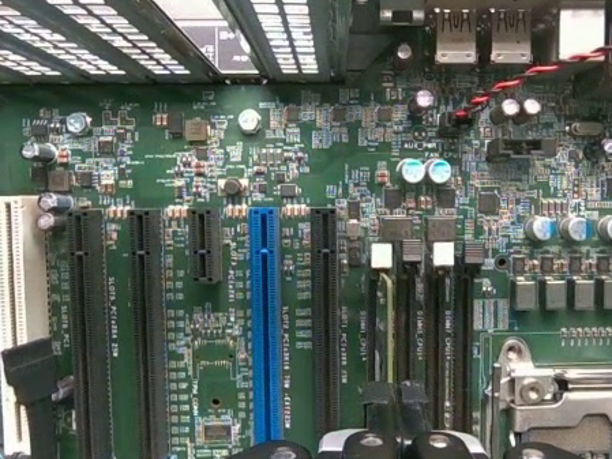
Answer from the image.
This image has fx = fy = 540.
The camera sees the surface at (188, 424) at a depth of 7.8 inches.
Relative to the camera, the surface at (524, 285) sits at a depth of 7.2 inches.
The depth of the surface at (26, 447) is 7.4 inches.
In this image, the depth of the surface at (528, 386) is roughly 7.3 inches.
